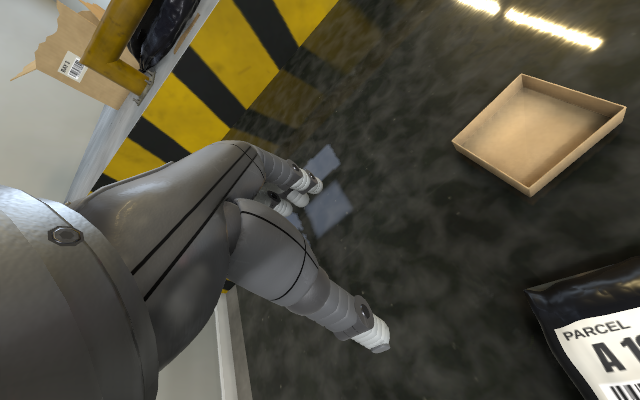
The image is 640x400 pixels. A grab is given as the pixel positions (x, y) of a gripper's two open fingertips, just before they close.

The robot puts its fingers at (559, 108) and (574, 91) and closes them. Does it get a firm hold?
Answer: Yes

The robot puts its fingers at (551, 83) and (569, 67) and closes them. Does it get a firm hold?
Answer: No

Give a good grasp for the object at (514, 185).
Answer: [[549, 162], [574, 174]]

